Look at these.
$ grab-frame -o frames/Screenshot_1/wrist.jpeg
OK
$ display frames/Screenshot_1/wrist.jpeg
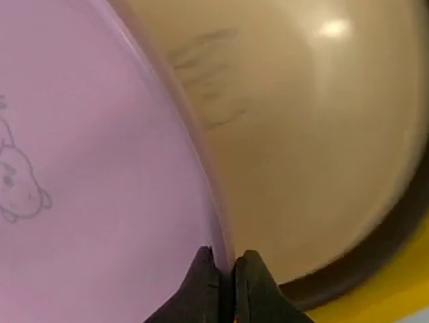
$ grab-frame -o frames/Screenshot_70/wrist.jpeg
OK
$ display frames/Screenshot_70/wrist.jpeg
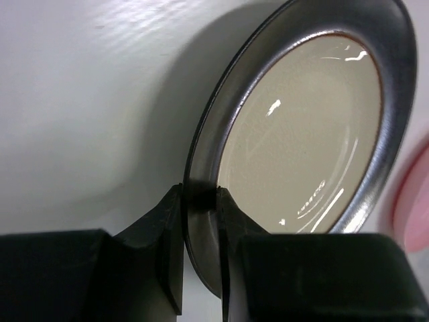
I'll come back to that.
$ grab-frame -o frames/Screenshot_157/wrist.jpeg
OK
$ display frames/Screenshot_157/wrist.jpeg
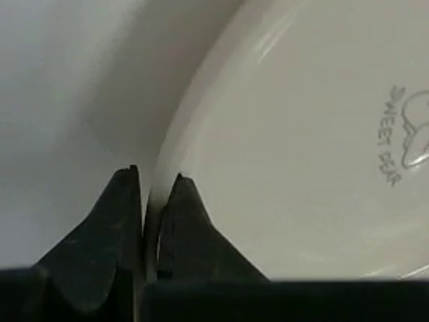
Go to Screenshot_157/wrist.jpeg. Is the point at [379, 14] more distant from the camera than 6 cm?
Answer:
yep
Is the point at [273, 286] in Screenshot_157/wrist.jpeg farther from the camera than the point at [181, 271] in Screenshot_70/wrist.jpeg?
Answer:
nope
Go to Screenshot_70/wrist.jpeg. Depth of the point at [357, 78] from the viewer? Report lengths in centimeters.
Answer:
19.2 cm
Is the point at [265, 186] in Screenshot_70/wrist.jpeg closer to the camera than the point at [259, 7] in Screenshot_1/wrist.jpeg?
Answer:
yep
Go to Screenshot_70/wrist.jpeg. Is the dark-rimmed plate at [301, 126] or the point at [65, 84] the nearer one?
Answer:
the point at [65, 84]
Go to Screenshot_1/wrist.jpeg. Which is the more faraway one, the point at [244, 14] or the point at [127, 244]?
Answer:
the point at [244, 14]
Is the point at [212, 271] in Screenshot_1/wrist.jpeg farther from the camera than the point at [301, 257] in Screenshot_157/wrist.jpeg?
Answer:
nope
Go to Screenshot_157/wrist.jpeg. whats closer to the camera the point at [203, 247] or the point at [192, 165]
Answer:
the point at [203, 247]
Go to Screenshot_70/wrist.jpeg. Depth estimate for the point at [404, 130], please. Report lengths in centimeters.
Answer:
23.6 cm
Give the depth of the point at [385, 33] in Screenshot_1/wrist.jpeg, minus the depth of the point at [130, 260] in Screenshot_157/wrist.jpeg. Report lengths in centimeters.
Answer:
12.7 cm
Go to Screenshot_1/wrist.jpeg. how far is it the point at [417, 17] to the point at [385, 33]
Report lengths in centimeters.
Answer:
1.4 cm
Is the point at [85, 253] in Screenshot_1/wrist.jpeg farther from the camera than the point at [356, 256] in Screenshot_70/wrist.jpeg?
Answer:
yep
